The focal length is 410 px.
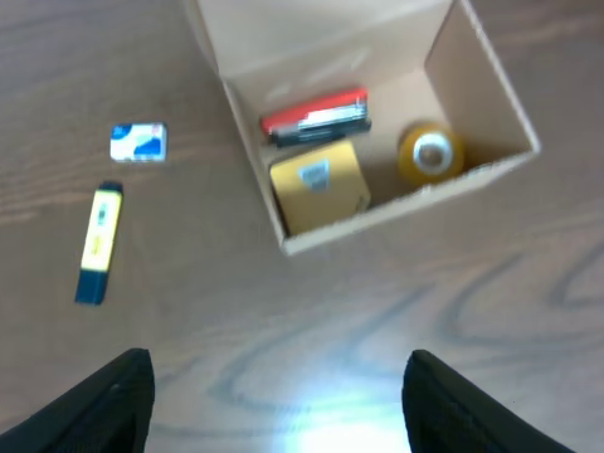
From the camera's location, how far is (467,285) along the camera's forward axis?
14.71 inches

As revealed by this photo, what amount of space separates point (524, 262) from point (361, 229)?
0.477 feet

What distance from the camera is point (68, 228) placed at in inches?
15.41

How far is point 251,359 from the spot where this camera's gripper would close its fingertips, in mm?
289

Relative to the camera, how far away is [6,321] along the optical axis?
37.8cm

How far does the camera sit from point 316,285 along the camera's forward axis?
37.7 cm

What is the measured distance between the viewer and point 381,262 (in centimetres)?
37.9

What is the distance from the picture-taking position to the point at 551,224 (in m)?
0.380

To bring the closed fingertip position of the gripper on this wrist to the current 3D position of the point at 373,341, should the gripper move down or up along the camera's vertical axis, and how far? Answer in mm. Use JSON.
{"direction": "down", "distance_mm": 69}

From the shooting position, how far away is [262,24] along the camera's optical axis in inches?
12.36

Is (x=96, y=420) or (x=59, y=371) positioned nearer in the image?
(x=96, y=420)

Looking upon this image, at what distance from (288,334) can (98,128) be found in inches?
11.11

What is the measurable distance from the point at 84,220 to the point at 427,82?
14.24 inches

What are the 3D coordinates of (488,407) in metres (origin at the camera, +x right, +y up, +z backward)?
(0.031, -0.030, -0.069)

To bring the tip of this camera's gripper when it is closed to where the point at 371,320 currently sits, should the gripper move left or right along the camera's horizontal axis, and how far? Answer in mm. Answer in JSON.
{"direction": "right", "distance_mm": 69}

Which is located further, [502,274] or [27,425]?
[502,274]

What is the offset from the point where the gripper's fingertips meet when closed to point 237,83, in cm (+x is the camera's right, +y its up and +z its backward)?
(-4.4, 14.6, -22.3)

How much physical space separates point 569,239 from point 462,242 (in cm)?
9.3

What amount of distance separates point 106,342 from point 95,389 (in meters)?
0.347

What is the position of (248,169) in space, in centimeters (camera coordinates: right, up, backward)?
(-5.3, 5.6, -39.7)

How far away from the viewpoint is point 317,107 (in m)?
0.380

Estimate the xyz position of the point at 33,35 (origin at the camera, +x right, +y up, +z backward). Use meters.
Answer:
(-0.296, 0.210, -0.428)

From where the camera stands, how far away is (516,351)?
1.192ft

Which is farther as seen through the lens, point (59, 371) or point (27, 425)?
point (59, 371)

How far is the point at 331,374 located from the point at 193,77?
32.0cm
